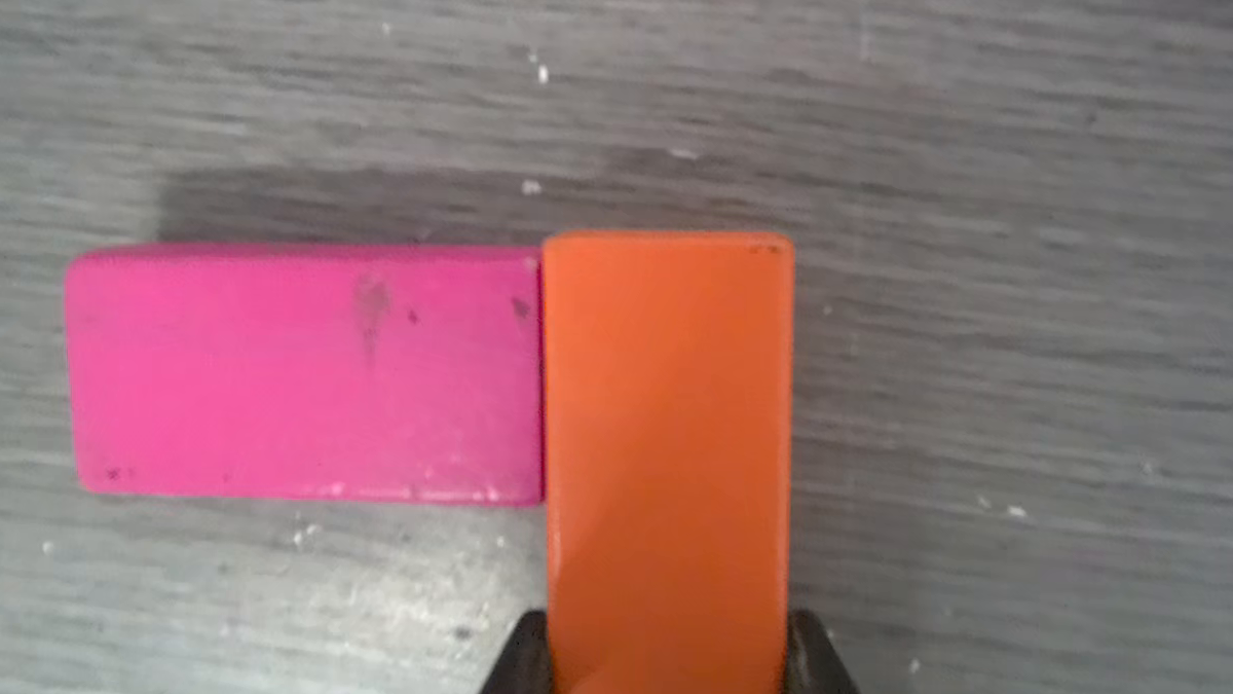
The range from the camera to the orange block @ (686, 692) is 7.9 centimetres.
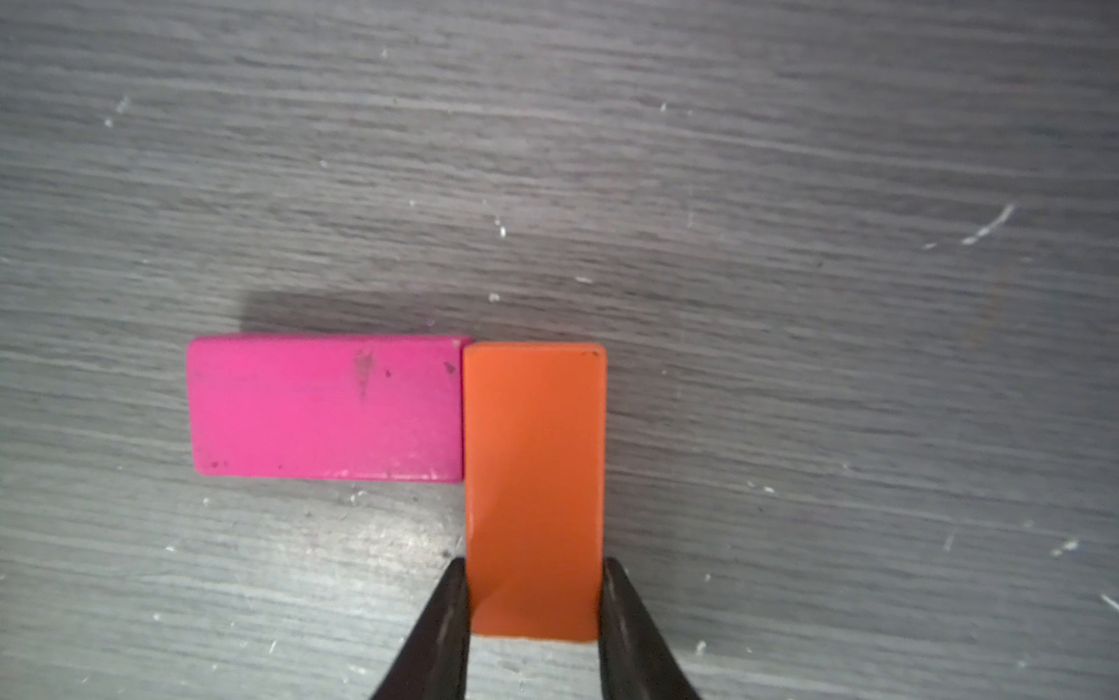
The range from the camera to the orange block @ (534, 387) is 7.7 centimetres.
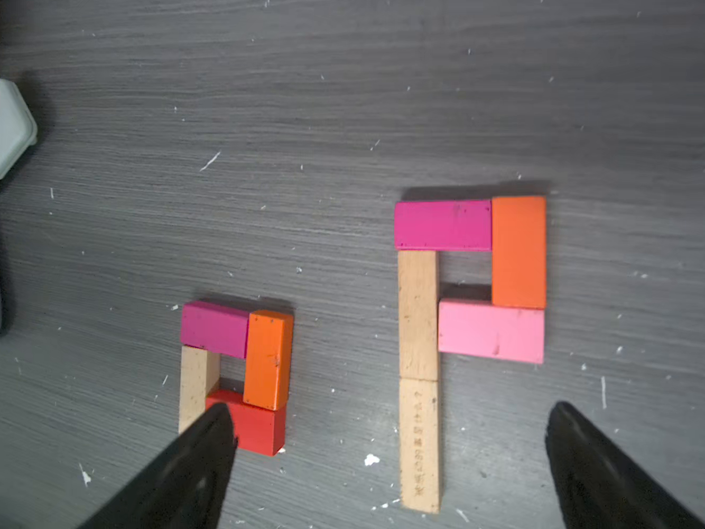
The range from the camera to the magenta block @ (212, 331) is 26.1 centimetres.
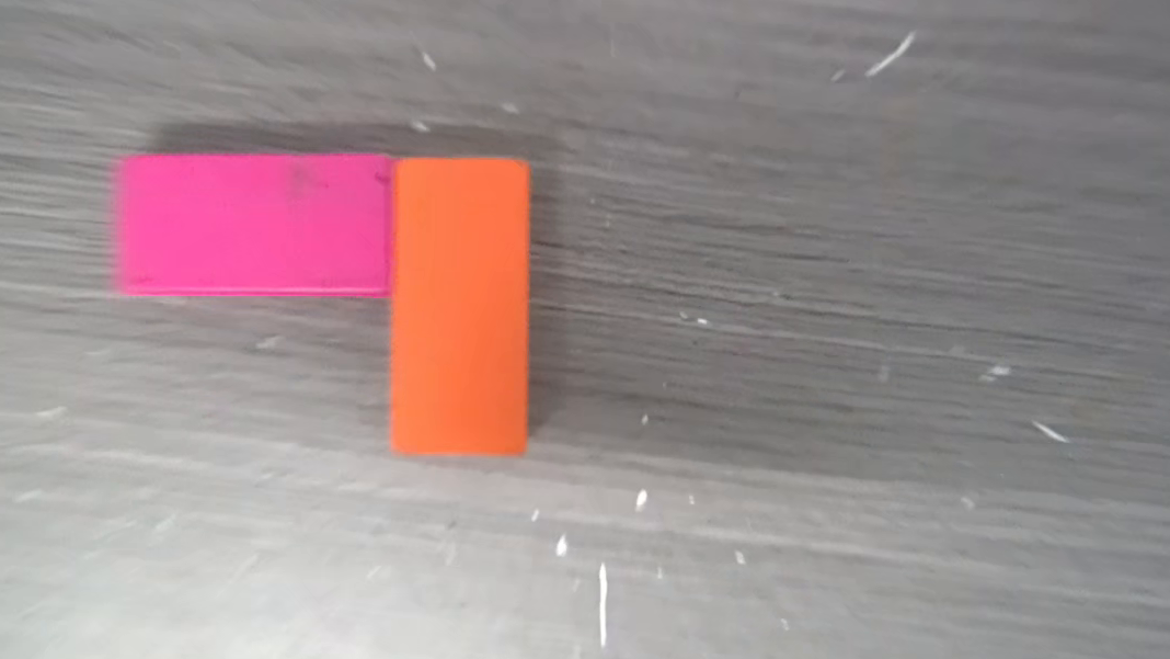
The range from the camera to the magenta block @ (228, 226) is 15.7 centimetres.
